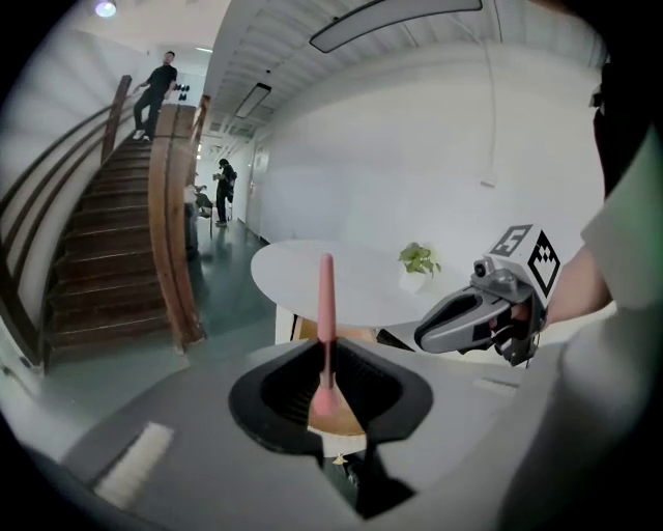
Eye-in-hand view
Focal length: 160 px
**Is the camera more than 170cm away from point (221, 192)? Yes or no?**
Yes.

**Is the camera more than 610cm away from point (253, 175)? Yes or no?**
No.

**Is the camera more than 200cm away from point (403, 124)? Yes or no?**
No.

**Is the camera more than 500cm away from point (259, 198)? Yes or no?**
No.

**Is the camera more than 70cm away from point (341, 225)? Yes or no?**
Yes.

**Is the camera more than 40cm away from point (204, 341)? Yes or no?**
Yes.

